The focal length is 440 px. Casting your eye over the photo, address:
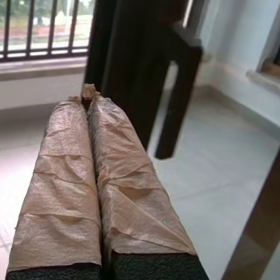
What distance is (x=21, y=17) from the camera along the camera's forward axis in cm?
213.5

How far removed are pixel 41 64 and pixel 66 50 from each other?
0.755 ft

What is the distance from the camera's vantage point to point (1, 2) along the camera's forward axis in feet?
6.643

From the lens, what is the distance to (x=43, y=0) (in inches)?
84.90

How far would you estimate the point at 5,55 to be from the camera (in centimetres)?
216.3

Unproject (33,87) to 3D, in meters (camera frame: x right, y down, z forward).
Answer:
(-0.546, -0.271, 2.192)

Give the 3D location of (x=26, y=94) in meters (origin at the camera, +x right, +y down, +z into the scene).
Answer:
(-0.583, -0.236, 2.182)

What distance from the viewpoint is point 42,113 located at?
89.69 inches

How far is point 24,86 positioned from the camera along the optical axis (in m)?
2.156

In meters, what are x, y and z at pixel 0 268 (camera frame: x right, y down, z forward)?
(-0.464, 0.431, 1.403)

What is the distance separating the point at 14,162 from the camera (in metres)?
1.923

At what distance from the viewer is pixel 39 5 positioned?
85.05 inches

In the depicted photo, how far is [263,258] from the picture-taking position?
3.233 ft
